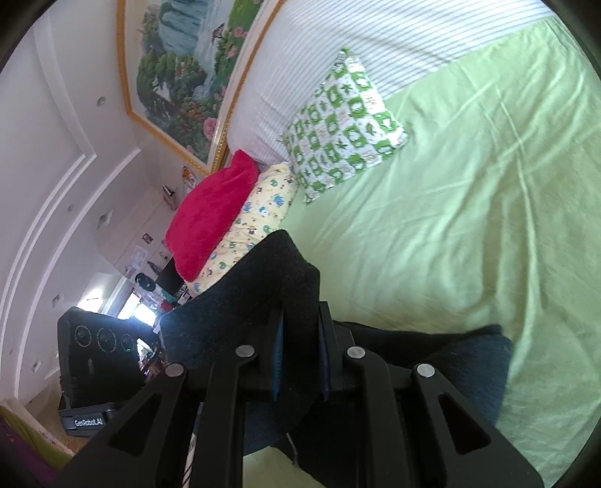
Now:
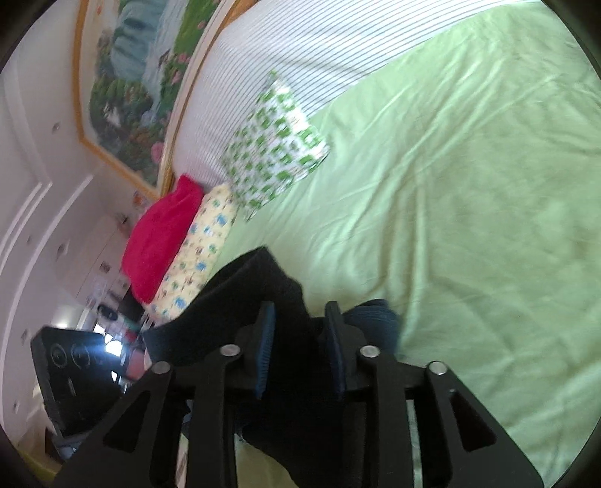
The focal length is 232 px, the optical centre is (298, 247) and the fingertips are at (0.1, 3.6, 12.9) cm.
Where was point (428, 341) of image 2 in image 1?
[538, 376]
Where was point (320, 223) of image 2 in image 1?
[403, 218]
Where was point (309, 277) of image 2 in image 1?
[393, 280]
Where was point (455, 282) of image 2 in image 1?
[568, 313]
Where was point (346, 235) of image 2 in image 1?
[438, 235]
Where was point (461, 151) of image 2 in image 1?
[565, 164]
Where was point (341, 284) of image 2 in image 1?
[434, 294]
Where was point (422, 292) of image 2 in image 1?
[534, 318]
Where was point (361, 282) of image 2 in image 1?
[459, 294]
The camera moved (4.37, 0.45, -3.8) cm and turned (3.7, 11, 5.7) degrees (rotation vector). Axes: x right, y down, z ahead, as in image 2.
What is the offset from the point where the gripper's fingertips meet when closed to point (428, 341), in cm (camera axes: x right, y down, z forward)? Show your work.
Match in image 1: (538, 376)
Lens distortion: too large to triangulate
Estimated depth: about 10.9 cm
Right of the camera: about 7.4 cm
Down from the camera: about 5.4 cm
Offset = (right, down, depth) - fingertips = (7.4, 5.4, 10.9) - (0.1, 3.6, 12.9) = (7.3, 1.8, -2.0) cm
Is that point where the fingertips would close? no
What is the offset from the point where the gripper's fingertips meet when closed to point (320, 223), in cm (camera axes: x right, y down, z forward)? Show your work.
Match in image 1: (403, 218)
Lens distortion: too large to triangulate
Estimated depth: about 32.4 cm
Right of the camera = (x - centre x) * depth / focal length = (320 - 298) * 32.4 / 232 = 3.1 cm
Down from the camera = (y - centre y) * depth / focal length = (223 - 247) * 32.4 / 232 = -3.4 cm
Offset = (right, down, depth) - fingertips = (3.1, -3.4, 32.4) - (0.1, 3.6, 12.9) = (3.0, -7.0, 19.5) cm
Is that point where the fingertips would close? no
